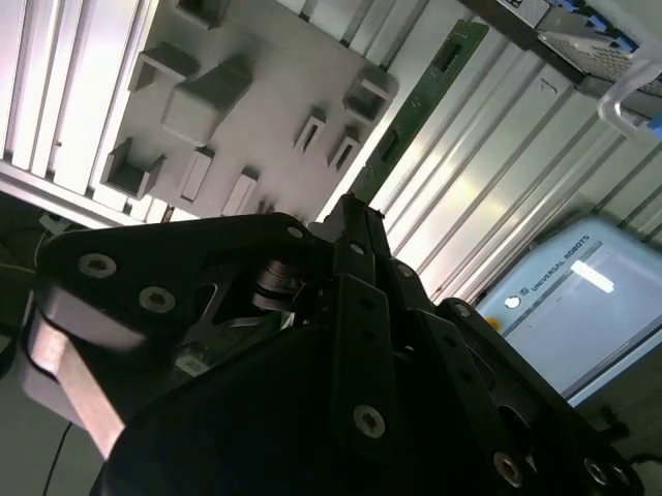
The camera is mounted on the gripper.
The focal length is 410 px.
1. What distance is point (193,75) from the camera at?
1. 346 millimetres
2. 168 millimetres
1
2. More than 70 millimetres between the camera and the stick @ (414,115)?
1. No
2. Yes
2
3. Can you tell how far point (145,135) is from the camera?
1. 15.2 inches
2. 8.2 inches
1
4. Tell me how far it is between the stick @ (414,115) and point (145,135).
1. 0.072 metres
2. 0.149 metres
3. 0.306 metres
3
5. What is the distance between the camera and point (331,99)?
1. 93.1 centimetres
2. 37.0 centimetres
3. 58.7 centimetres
2
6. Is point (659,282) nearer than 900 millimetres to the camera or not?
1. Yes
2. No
1
